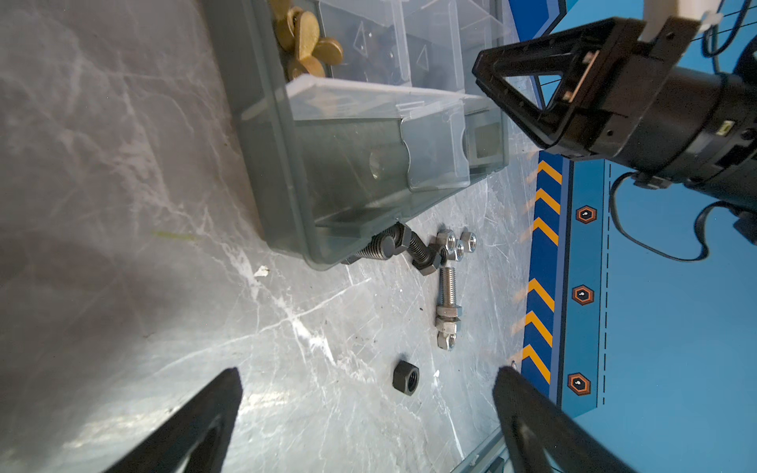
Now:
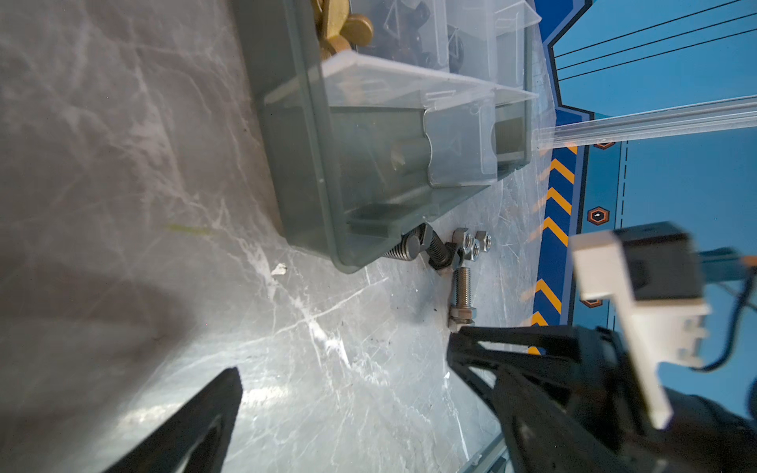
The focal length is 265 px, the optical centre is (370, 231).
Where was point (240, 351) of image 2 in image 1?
[225, 348]
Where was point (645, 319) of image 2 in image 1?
moved
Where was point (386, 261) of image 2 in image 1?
[369, 262]
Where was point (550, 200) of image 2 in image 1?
[539, 201]
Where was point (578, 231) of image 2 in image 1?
[568, 230]
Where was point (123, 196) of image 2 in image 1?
[113, 207]
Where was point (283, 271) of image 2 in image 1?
[265, 273]
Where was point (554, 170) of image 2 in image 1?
[541, 172]
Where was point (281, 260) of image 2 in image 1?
[263, 263]
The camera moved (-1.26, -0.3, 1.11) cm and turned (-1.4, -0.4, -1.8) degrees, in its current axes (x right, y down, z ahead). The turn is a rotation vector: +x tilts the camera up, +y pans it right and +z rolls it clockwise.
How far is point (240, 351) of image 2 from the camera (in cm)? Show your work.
Same point in image 1: (225, 348)
Lens distortion: small
Corrected for the turn = (225, 348) rotated by (1.4, 0.4, 1.8) degrees = (225, 335)
Disparity in y = 335 - 351 = -16 px
Pixels from centre = 335 - 231 = 104 px
Depth = (focal length · move down - pixels from centre · move ahead) / disparity = (265 · (-0.3) - 104 · 1.11) / (-16) = (-79.5 - 115.44) / (-16) = -194.94 / (-16) = 12.2 cm
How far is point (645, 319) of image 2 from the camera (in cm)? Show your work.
Same point in image 1: it moved, so can't triangulate
Depth by eye ≈ 13.3 cm
